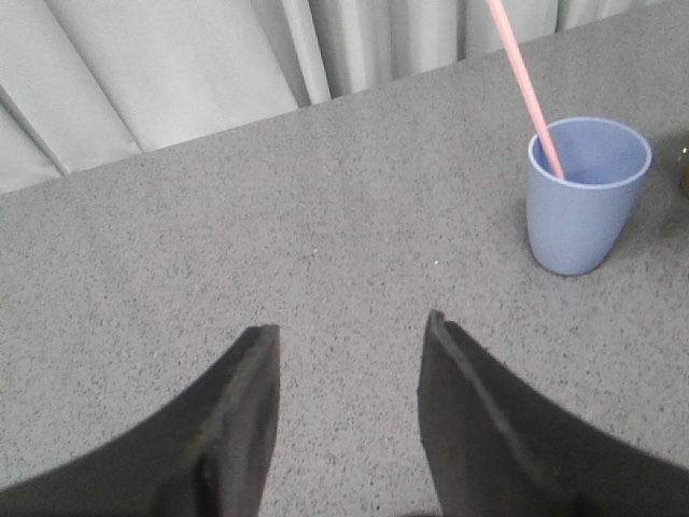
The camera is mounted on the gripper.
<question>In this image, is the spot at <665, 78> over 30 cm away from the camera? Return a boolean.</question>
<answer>true</answer>
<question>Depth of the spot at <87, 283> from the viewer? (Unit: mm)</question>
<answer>503 mm</answer>
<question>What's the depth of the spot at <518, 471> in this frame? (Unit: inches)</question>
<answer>2.7 in</answer>
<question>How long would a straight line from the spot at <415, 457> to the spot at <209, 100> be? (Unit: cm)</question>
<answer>45.9 cm</answer>
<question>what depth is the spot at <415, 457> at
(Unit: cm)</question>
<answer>34.4 cm</answer>
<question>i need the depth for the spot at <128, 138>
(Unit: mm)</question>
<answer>629 mm</answer>
